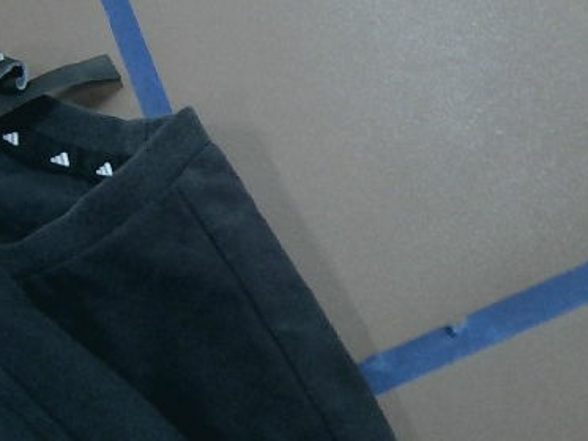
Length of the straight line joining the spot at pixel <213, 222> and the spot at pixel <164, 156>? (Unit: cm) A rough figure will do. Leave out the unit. 3
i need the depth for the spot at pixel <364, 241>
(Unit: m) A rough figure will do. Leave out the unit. 0.21
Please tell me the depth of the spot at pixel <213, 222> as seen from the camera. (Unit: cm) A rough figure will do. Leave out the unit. 21
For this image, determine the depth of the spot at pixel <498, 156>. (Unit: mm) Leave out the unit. 215
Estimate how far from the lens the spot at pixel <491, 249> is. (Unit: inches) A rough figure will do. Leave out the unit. 8
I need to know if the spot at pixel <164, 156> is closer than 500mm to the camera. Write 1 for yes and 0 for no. 1
